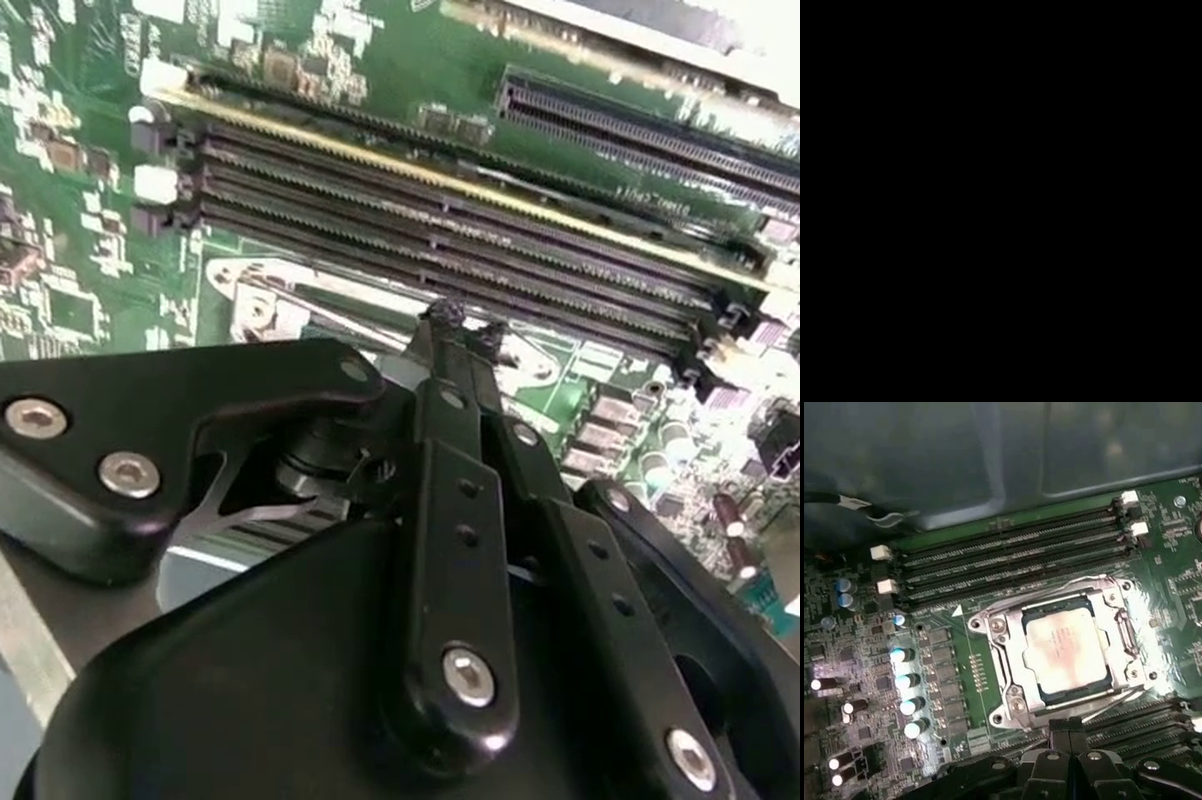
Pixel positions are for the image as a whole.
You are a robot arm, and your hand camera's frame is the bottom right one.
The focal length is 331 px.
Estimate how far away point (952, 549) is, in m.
0.198
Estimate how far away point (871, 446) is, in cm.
12.8
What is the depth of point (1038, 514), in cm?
20.8
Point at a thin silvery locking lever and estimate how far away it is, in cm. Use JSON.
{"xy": [1032, 595], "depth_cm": 19.7}
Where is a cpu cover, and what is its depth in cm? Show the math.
Pixel: (1014, 672)
Opposite edges: (996, 671), (1134, 631)
Apparent size = sqrt((1134 - 996)^2 + (671 - 631)^2) = 144 px
Physical size ≈ 8.4 cm
Distance = focal length * physical size / apparent size = 331 * 8.4 / 144 = 19.3 cm
